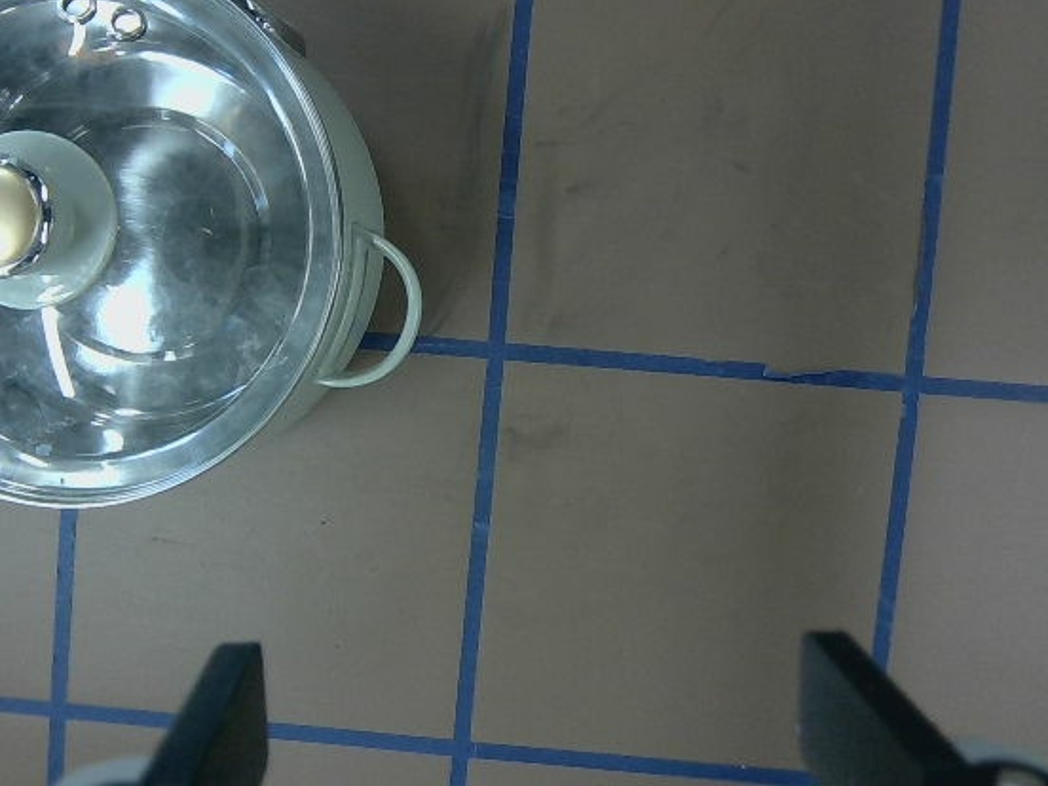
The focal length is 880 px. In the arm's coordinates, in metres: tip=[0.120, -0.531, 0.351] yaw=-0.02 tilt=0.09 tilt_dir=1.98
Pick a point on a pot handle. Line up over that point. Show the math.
Pot handle: pixel (352, 378)
Where the gripper would land: (507, 425)
Gap right in the image ≈ -0.070 m
Gap up in the image ≈ 0.037 m
Image right, in the arm's axes = (cos(yaw), sin(yaw)) = (cos(-0.02), sin(-0.02)) = (1.000, -0.020)
Image up, in the arm's axes = (-sin(yaw), cos(yaw)) = (0.020, 1.000)
Move = gap right × image right + gap up × image up = -0.070 × (1.000, -0.020) + 0.037 × (0.020, 1.000) = (-0.069, 0.038) m
Goal = tip + move = (0.120, -0.531) + (-0.069, 0.038) = (0.051, -0.493) m
Length of the move = √((-0.069)² + 0.038²) = 0.079 m
Lined up to begin with (within 0.02 m)? 0.079 ≥ 0.02, so no
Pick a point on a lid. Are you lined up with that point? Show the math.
Lid: pixel (95, 207)
Where the gripper would land: (507, 425)
Gap right in the image ≈ -0.158 m
Gap up in the image ≈ 0.108 m
Image right, in the arm's axes = (cos(yaw), sin(yaw)) = (cos(-0.02), sin(-0.02)) = (1.000, -0.020)
Image up, in the arm's axes = (-sin(yaw), cos(yaw)) = (0.020, 1.000)
Move = gap right × image right + gap up × image up = -0.158 × (1.000, -0.020) + 0.108 × (0.020, 1.000) = (-0.156, 0.111) m
Goal = tip + move = (0.120, -0.531) + (-0.156, 0.111) = (-0.036, -0.420) m
Length of the move = √((-0.156)² + 0.111²) = 0.191 m
Lined up (within 0.02 m)? 0.191 ≥ 0.02, so no
